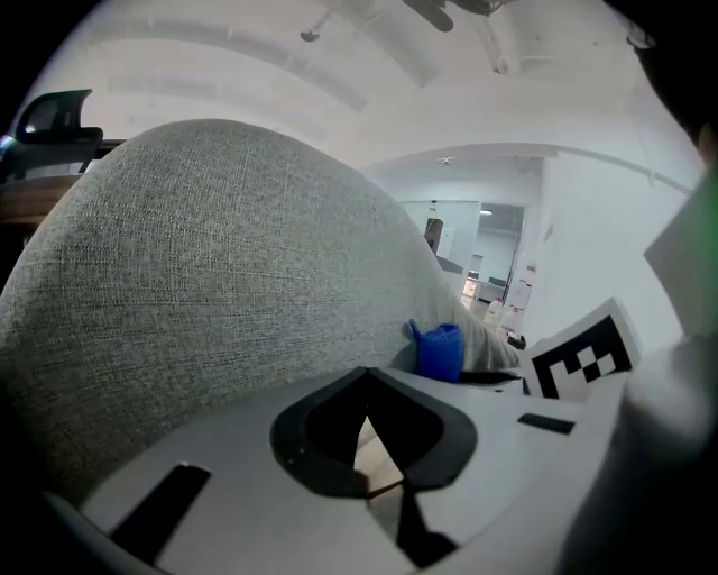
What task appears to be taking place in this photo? Unclear; possibly handling a fabric-covered item
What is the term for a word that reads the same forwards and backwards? A palindrome
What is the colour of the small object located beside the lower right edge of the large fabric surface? Blue
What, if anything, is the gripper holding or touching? The gripper does not clearly appear to be holding anything, although the large grey fabric surface is very close to it.
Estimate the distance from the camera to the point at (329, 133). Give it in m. 3.19
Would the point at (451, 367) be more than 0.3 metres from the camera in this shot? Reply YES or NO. NO
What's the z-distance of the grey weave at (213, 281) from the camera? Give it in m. 0.07
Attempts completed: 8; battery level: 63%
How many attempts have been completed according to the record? 8 attempts
